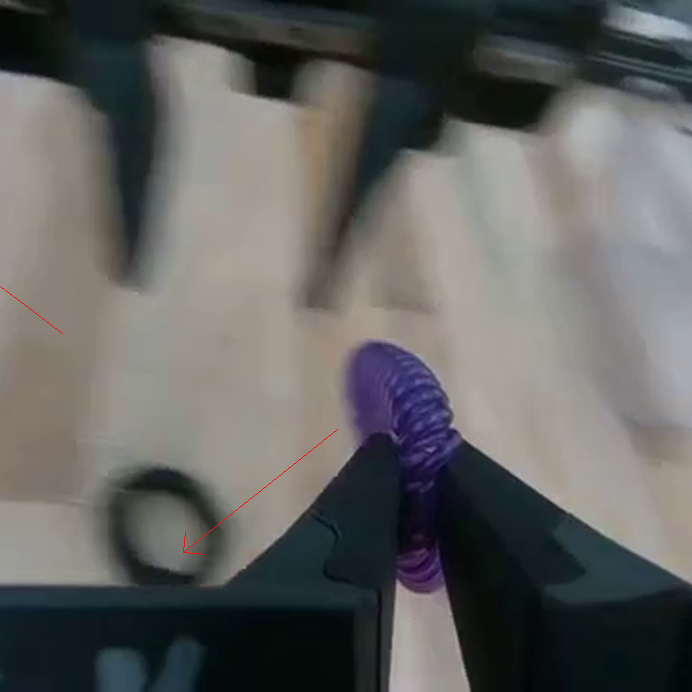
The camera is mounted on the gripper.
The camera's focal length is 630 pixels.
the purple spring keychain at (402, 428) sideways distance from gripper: 0.3 cm left
